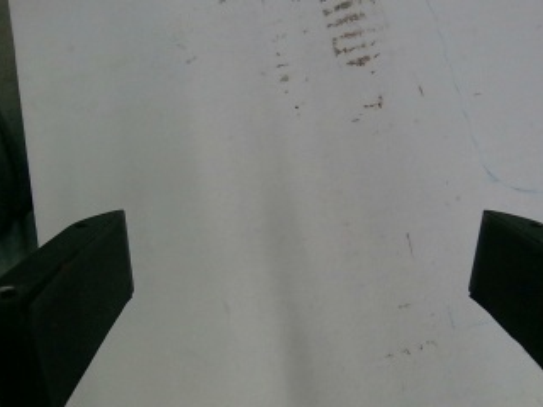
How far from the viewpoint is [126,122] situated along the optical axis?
25.1 centimetres

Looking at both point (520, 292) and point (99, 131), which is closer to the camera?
point (520, 292)

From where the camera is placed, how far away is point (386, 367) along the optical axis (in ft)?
0.752

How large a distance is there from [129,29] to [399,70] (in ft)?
0.637

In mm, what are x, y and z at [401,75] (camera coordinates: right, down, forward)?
(91, -90, 258)

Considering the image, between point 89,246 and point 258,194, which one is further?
point 258,194

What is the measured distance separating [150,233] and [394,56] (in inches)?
8.18

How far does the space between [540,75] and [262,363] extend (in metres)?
0.274

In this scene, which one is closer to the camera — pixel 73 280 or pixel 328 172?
pixel 73 280

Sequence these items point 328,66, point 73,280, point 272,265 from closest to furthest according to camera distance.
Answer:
point 73,280, point 272,265, point 328,66

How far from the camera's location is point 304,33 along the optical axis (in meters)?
0.262

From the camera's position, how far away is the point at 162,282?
23.5 centimetres

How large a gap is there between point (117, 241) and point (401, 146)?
0.209 metres

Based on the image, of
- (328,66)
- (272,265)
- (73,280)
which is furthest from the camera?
(328,66)

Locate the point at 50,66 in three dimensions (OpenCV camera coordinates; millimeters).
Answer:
(-157, -97, 257)

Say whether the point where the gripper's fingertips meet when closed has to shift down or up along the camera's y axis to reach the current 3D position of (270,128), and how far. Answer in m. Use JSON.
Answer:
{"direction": "up", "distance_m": 0.060}

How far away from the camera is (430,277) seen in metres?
0.238

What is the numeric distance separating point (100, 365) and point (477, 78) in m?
0.316

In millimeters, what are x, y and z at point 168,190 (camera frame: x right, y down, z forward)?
(-68, -8, 244)

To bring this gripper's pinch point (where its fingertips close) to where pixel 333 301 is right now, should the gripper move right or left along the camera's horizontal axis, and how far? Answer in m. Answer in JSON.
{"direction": "right", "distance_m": 0.032}

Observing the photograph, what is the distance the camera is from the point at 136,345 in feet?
0.753

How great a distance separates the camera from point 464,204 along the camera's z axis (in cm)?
24.5

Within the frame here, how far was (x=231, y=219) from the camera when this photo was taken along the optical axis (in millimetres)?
242

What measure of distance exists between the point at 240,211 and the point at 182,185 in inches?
1.66

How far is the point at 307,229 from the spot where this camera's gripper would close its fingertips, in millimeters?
130

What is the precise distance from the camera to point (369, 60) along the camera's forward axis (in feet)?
0.851

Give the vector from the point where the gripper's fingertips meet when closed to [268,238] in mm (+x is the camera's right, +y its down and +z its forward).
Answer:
(-9, 14, 128)
